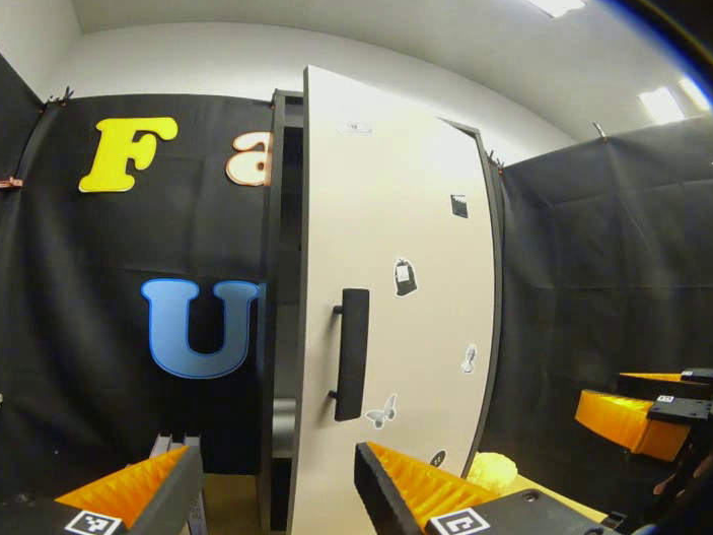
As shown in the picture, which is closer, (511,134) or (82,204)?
(82,204)

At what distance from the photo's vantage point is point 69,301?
596 mm

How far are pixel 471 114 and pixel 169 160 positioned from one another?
1345 millimetres

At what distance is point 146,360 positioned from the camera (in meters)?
0.669

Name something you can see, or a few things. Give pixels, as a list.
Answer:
- tall cabinet (279, 229)
- black handle (350, 351)

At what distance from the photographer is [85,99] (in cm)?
66.5

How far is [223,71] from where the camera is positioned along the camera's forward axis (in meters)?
0.912

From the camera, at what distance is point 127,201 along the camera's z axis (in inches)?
28.01

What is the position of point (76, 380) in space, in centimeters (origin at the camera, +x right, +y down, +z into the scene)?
(-72.7, 33.5, 57.0)

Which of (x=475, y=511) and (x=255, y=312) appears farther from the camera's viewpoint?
(x=255, y=312)

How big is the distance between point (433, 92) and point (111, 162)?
4.412 feet

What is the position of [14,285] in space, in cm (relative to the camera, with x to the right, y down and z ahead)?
(-89.2, 2.7, 49.8)

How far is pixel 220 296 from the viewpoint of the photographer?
2.550ft

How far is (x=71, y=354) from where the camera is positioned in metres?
0.576

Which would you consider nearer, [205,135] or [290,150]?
[290,150]

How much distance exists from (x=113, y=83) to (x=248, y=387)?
1250 mm

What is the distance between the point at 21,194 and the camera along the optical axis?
52.2 cm

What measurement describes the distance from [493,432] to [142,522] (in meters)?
1.492
